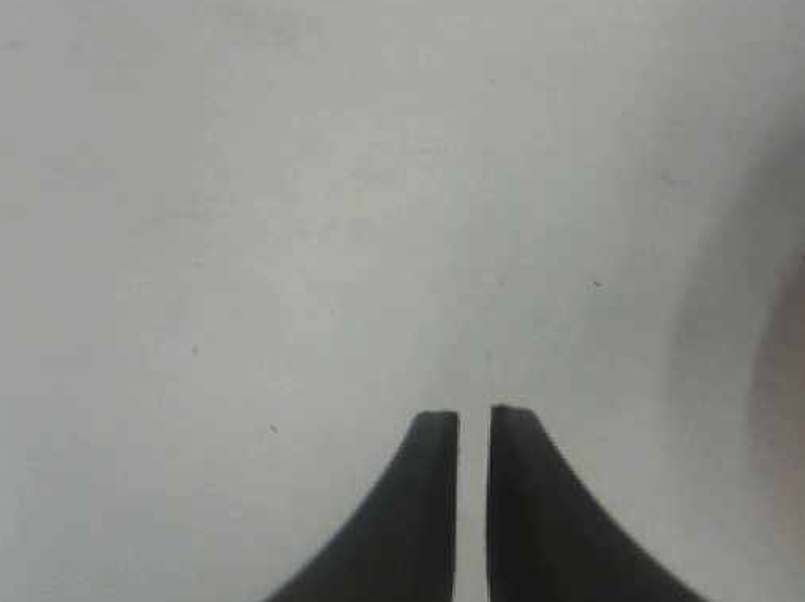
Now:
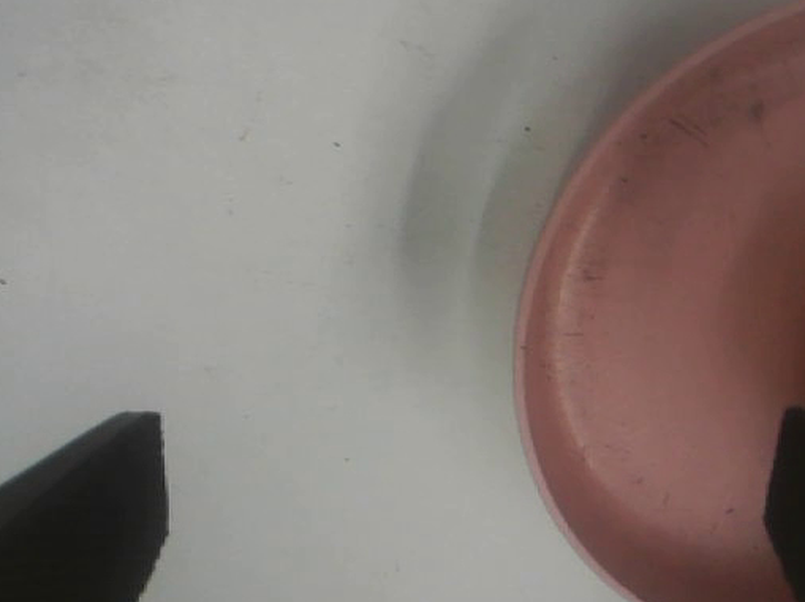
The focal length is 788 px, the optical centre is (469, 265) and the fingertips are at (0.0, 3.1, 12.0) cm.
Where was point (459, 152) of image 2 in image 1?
[730, 285]
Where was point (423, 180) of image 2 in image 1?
[690, 316]
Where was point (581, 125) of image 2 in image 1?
out of view
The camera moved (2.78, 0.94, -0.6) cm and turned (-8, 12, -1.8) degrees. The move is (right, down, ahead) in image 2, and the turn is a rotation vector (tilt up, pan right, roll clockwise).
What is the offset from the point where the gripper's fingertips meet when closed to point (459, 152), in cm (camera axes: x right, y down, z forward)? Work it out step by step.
In image 1: (730, 285)
Lens distortion: small
Corrected for the turn = (730, 285) rotated by (8, -12, 1.8) degrees = (558, 181)
Disparity in x = 558 - 459 = 99 px
Pixels from centre = 558 - 469 = 89 px
Depth = (focal length * move right - pixels from centre * move ahead) / disparity = (788 * 2.78 - 89 * (-0.6)) / 99 = (2190.64 - (-53.4)) / 99 = 2244.04 / 99 = 22.7 cm
Right of the camera = (x - centre x) * depth / focal length = (459 - 469) * 22.7 / 788 = -0.3 cm
Down from the camera = (y - centre y) * depth / focal length = (152 - 265) * 22.7 / 788 = -3.3 cm
Offset = (right, down, depth) - fingertips = (-0.3, -3.3, 22.7) - (0.0, 3.1, 12.0) = (-0.3, -6.4, 10.7) cm
Between the fingers? no
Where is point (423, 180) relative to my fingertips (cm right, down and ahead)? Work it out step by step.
In image 1: (690, 316)
Lens distortion: small
Corrected for the turn = (690, 316) rotated by (8, -12, 1.8) degrees = (519, 210)
Disparity in x = 519 - 423 = 96 px
Pixels from centre = 519 - 469 = 50 px
Depth = (focal length * move right - pixels from centre * move ahead) / disparity = (788 * 2.78 - 50 * (-0.6)) / 96 = (2190.64 - (-30)) / 96 = 2220.64 / 96 = 23.1 cm
Right of the camera = (x - centre x) * depth / focal length = (423 - 469) * 23.1 / 788 = -1.3 cm
Down from the camera = (y - centre y) * depth / focal length = (180 - 265) * 23.1 / 788 = -2.5 cm
Offset = (right, down, depth) - fingertips = (-1.3, -2.5, 23.1) - (0.0, 3.1, 12.0) = (-1.3, -5.6, 11.1) cm
Between the fingers? no
